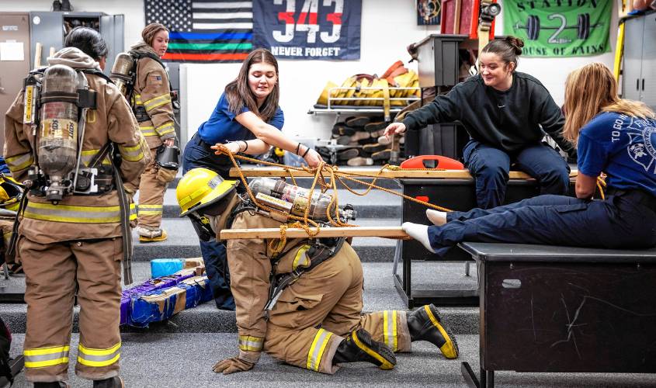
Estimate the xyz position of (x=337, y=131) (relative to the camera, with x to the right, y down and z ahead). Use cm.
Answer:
(14, -91, 923)

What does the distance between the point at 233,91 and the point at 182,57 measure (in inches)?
265

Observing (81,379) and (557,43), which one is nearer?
(81,379)

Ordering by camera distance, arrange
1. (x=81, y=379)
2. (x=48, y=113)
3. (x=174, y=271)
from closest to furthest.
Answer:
(x=48, y=113)
(x=81, y=379)
(x=174, y=271)

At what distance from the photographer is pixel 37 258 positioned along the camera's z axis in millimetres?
2484

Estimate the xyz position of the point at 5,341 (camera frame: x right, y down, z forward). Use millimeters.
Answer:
(-1376, 628, 2709)

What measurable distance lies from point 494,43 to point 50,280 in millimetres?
2756

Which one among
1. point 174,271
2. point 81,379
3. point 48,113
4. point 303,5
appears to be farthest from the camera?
point 303,5

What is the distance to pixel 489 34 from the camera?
5547 millimetres

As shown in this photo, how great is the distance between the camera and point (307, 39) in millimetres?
9719

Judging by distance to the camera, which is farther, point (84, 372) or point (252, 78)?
point (252, 78)

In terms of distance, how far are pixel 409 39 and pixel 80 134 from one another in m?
8.13

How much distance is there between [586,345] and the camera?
8.09 feet

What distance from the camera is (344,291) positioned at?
2969 millimetres

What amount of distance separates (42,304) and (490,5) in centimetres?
381

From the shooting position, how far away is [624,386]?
283 centimetres

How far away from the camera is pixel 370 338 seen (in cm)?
293

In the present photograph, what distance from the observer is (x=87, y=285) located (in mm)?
2518

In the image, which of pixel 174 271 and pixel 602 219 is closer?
pixel 602 219

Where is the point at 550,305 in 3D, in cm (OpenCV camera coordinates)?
(87, 43, 247)

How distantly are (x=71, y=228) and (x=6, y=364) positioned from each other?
672 mm

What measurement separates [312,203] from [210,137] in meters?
0.85

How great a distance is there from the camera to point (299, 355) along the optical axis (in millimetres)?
2939
